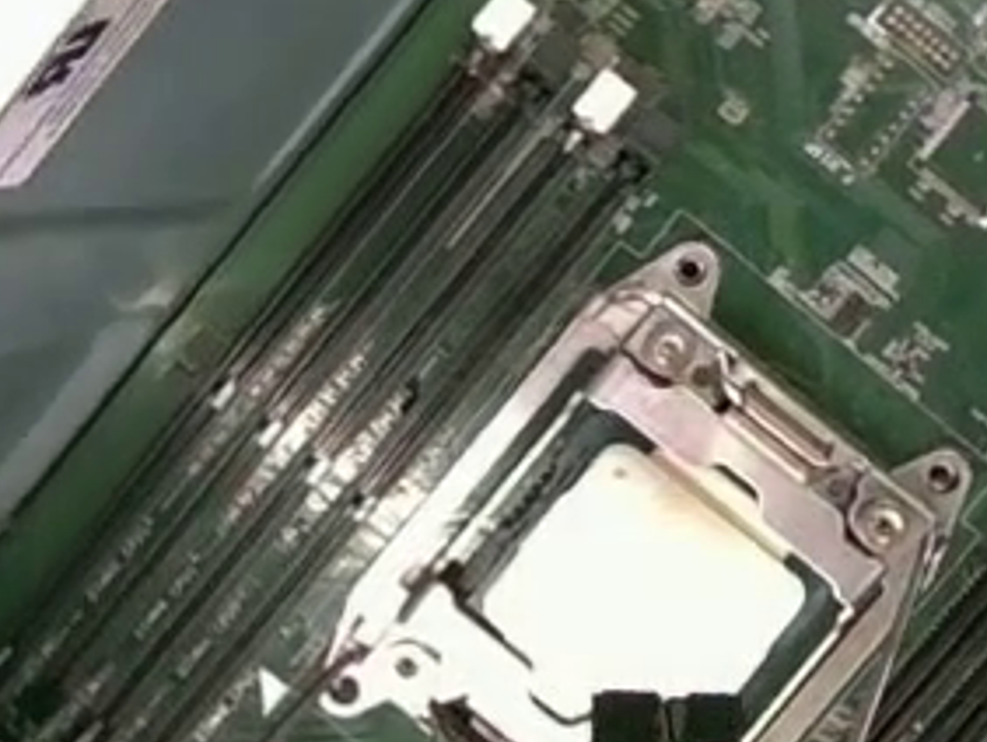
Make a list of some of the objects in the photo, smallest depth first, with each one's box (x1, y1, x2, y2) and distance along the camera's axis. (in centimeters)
- black RAM slot: [4, 94, 546, 728]; 23.3 cm
- black RAM slot: [66, 147, 570, 728]; 23.6 cm
- black RAM slot: [4, 56, 504, 693]; 23.8 cm

